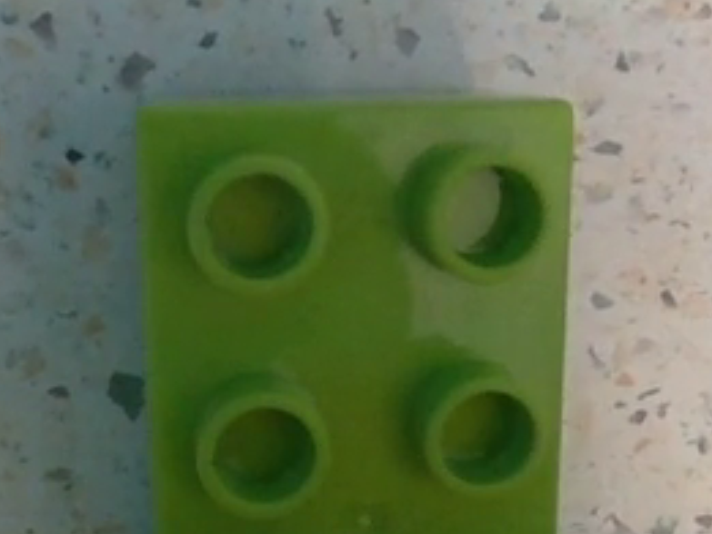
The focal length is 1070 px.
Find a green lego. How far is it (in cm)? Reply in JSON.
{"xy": [353, 260], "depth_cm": 7.2}
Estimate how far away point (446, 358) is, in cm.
7.4
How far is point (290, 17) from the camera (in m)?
0.09
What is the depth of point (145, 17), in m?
0.09
